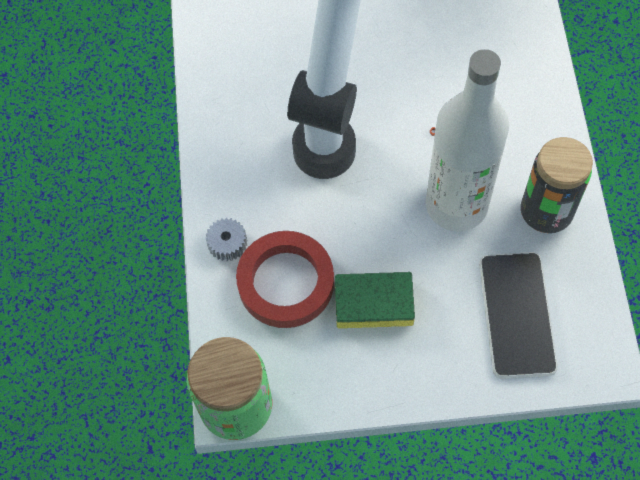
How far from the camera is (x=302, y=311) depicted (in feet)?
4.068

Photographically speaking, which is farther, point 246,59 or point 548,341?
point 246,59

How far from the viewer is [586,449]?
6.936 feet

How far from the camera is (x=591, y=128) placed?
2.407 m

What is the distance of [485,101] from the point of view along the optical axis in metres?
1.081

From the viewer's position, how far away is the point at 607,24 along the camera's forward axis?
2520 mm

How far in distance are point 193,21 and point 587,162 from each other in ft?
1.828

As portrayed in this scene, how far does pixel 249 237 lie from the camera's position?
51.43 inches

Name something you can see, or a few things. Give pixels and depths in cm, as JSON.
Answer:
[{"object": "jar", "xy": [556, 184], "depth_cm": 118.9}, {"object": "sponge", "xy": [374, 300], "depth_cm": 124.0}]

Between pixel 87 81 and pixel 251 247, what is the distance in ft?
4.424

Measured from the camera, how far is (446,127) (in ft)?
3.714

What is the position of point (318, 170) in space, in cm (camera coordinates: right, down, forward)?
(-0.2, -8.3, 131.3)

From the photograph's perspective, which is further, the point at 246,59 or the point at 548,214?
the point at 246,59

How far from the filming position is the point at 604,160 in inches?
93.46

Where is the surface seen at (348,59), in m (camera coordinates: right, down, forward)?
(0.031, -0.198, 1.201)

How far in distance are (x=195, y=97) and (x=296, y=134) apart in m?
0.155

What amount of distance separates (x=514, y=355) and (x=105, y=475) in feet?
3.734

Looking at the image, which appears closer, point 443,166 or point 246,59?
point 443,166
